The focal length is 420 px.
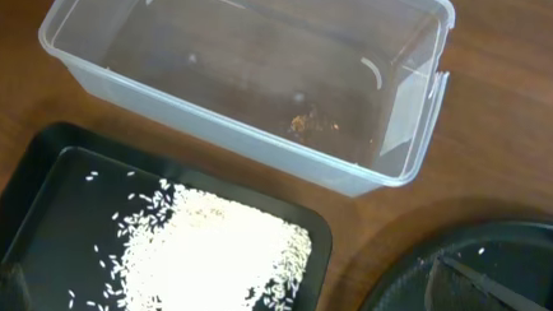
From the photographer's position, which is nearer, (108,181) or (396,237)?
(108,181)

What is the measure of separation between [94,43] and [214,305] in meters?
0.274

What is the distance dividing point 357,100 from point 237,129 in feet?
0.584

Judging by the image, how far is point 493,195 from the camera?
43.2 centimetres

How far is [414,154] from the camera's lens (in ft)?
1.051

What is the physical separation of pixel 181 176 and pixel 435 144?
258mm

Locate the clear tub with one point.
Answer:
(242,47)

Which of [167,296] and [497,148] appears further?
[497,148]

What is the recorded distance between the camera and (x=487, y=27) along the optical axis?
50.1 cm

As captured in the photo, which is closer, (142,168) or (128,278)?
(128,278)

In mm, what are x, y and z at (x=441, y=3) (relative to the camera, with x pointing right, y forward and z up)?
(141, 367, 132)

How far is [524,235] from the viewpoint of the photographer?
41.0 cm

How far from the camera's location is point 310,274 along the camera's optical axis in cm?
37.3

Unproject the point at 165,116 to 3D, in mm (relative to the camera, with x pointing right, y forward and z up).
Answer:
(-102, 367, 35)

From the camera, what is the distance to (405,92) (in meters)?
0.402

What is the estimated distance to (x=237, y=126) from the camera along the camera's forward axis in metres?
0.309

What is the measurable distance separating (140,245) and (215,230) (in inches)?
2.67

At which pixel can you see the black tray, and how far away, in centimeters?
(65, 199), 36.2 centimeters

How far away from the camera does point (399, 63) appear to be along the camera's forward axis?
1.456 feet
